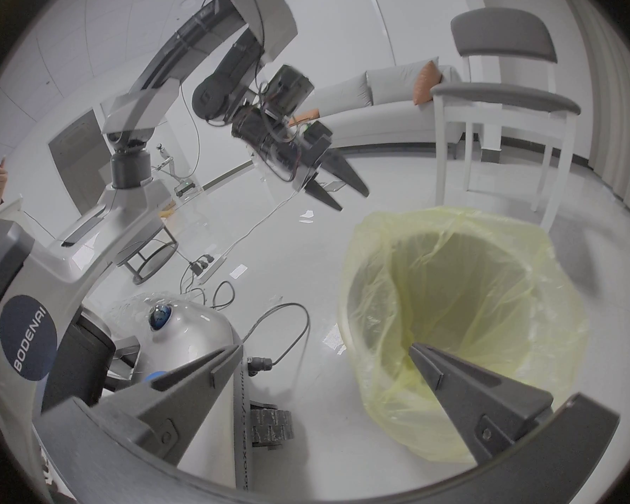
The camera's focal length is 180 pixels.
> Looking at this photo, what's the depth of the spot at pixel (235, 254) (inches)? Digits only.
32.8
> So how far away from us is the spot at pixel (368, 302) in this picture (inches)? Digits only.
7.0
> How far off is the spot at pixel (275, 140) from whoever took this picture (inches)? Digits only.
8.6
> Find the real distance, not the image one, between the spot at pixel (368, 302) and the spot at pixel (235, 254). In inches, please. Digits only.
30.9
> Depth-wise, which is further back, the spot at pixel (295, 103) or the spot at pixel (332, 307)?
spot at pixel (332, 307)
